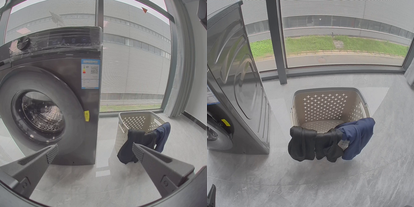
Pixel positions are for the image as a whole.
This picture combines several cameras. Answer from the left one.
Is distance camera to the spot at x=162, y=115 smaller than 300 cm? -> Yep
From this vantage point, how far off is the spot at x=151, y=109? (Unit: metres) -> 1.539 m from the camera.
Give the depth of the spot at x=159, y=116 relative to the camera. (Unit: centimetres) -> Close to 137.4 cm.
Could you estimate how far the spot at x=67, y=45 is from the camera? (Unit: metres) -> Approximately 0.213 m.
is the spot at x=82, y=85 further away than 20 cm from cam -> Yep
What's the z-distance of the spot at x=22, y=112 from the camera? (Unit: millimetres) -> Roughly 323 mm from the viewpoint.
